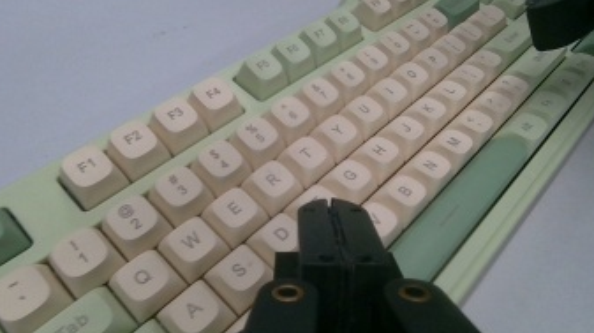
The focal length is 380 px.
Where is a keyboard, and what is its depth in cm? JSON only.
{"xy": [402, 111], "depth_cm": 17.9}
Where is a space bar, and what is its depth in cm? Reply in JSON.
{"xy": [427, 244], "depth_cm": 13.6}
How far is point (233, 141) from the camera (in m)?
0.151
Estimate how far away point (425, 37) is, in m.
0.201
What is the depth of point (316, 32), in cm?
18.8
